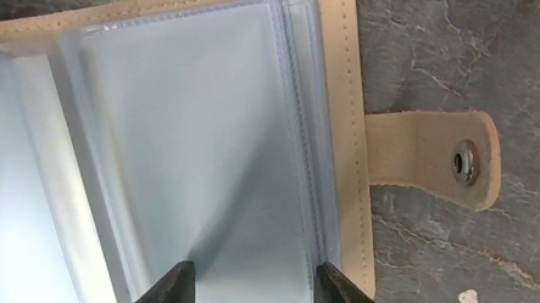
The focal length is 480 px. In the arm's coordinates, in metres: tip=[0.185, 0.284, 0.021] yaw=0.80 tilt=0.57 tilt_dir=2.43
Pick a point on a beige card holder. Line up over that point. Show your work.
Beige card holder: at (445, 155)
Going straight down, the gripper lands at: (254, 265)
Offset right in the image: about 0.053 m
Offset up in the image: about 0.039 m
Image right, in the arm's axes = (cos(yaw), sin(yaw)) = (cos(0.80), sin(0.80)) = (0.697, 0.717)
Image up, in the arm's axes = (-sin(yaw), cos(yaw)) = (-0.717, 0.697)
Move = offset right * image right + offset up * image up = 0.053 * (0.697, 0.717) + 0.039 * (-0.717, 0.697) = (0.009, 0.065) m
New position = tip + move = (0.185, 0.284) + (0.009, 0.065) = (0.194, 0.349) m
Distance to move = sqrt(0.009^2 + 0.065^2) = 0.066 m
Lined up before the move (within 0.02 m)? 0.066 >= 0.02, so no
